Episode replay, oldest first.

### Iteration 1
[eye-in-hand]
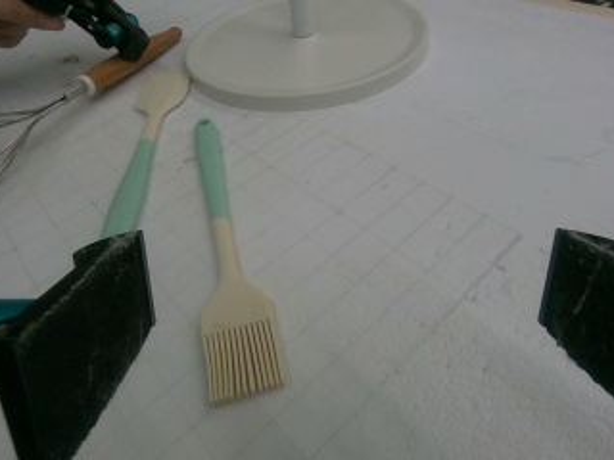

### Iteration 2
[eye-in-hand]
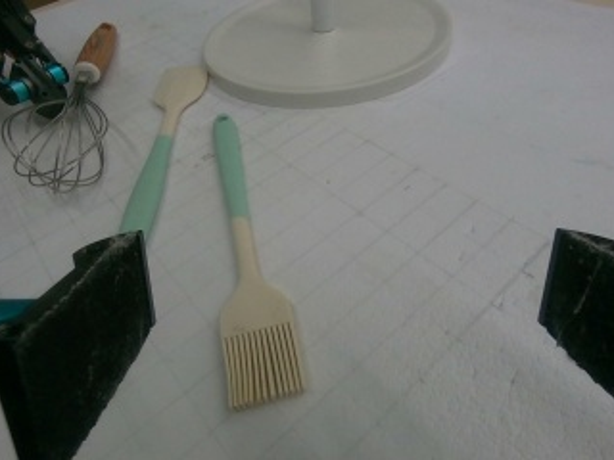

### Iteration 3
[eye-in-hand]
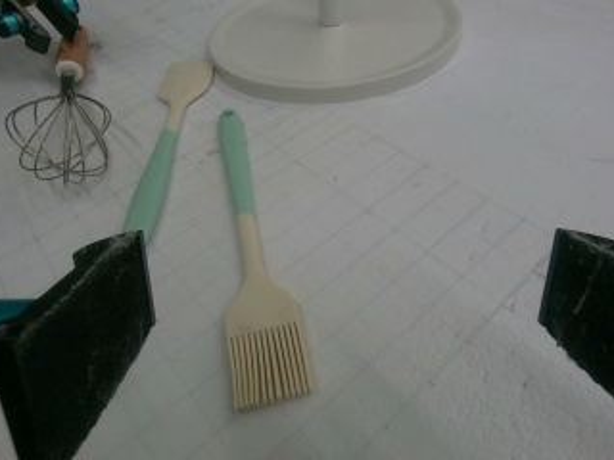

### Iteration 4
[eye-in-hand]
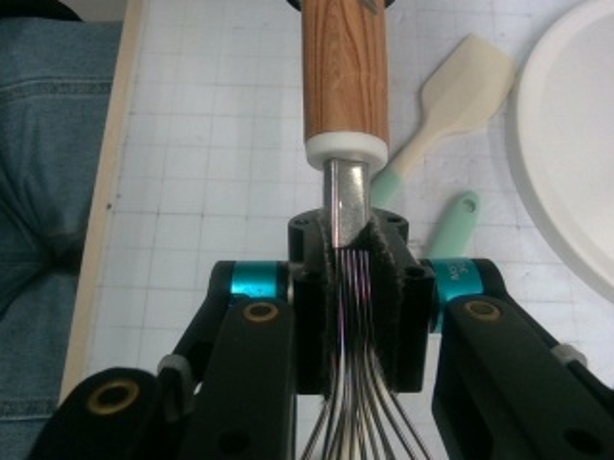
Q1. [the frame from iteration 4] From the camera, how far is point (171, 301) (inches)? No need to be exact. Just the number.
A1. 8

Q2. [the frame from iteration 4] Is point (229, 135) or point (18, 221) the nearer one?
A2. point (229, 135)

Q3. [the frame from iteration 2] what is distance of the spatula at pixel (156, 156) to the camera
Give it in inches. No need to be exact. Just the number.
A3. 11

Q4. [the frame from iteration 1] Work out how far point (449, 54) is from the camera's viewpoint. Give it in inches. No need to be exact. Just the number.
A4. 13

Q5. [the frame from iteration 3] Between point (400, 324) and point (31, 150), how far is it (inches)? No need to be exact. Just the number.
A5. 11

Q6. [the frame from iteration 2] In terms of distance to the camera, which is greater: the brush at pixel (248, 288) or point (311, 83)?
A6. point (311, 83)

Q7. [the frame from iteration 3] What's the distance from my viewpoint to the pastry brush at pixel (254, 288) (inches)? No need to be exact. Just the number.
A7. 7

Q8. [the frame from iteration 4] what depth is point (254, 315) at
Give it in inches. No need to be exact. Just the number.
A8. 3

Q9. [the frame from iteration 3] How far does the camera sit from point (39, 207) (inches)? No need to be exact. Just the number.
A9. 10

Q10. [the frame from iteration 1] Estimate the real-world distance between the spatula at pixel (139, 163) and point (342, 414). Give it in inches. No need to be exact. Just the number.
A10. 8

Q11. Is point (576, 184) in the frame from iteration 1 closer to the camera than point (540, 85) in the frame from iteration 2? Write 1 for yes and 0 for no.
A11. 1

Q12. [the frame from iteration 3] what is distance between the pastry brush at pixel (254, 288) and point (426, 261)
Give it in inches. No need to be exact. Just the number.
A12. 3

